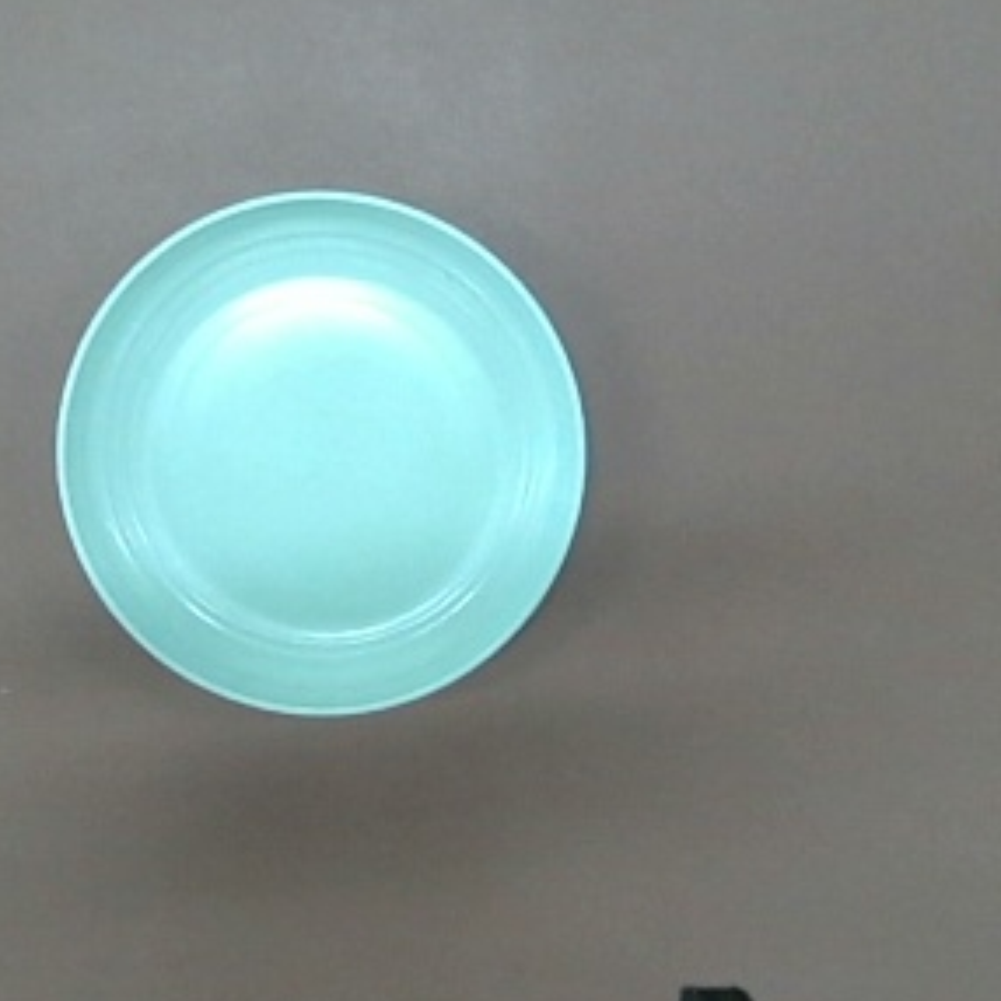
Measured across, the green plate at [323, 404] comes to 195 millimetres.
